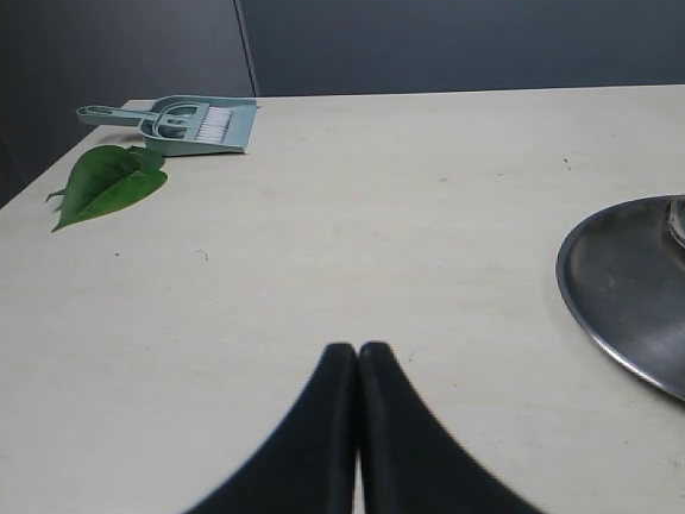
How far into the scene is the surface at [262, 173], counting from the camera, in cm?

about 54.8 centimetres

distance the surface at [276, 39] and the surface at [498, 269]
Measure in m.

about 0.713 metres

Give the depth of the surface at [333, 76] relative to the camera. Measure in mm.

about 988 millimetres

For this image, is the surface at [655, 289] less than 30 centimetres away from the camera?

no

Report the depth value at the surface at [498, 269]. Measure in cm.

about 40.6 centimetres

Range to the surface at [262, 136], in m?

about 0.611 metres

